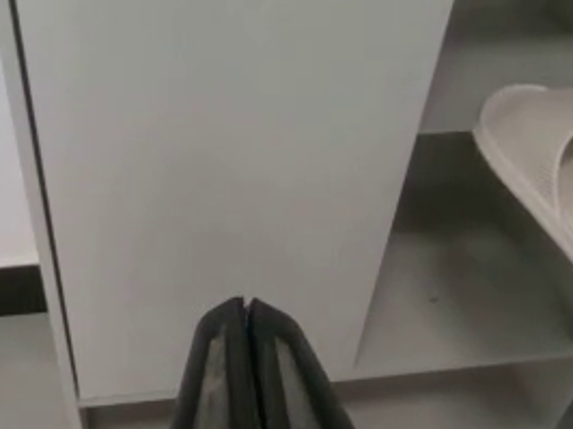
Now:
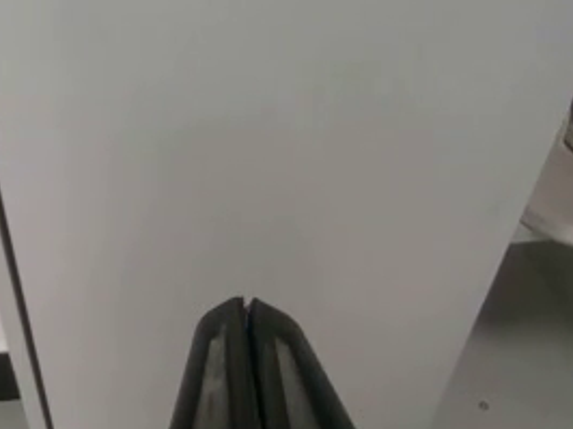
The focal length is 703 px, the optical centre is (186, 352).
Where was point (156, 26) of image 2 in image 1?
out of view
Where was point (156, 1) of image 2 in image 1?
out of view
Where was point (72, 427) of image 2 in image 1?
[78, 266]
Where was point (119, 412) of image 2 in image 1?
[116, 253]
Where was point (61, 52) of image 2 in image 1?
out of view
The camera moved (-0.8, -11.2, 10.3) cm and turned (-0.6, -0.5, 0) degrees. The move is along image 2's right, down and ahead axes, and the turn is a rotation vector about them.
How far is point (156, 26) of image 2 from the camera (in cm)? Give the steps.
Match in image 1: out of view, so can't triangulate
Depth by eye ≈ 25.1 cm
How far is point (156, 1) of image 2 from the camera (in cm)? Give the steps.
Match in image 1: out of view, so can't triangulate
Depth by eye ≈ 24.5 cm
